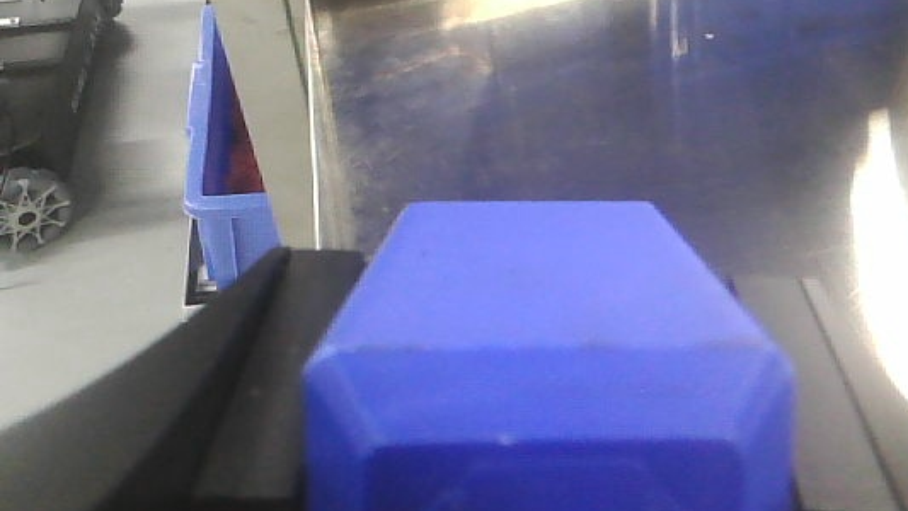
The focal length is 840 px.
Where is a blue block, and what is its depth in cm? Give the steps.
Pixel: (539, 377)
Edge pixels: (307, 396), (791, 396)
Apparent span = 791 - 307 = 484 px
True span ~ 4.2 cm
Distance = focal length * true span / apparent span = 840 * 4.2 / 484 = 7.3 cm
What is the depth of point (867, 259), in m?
0.42
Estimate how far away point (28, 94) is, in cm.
134.3
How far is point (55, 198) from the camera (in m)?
1.27
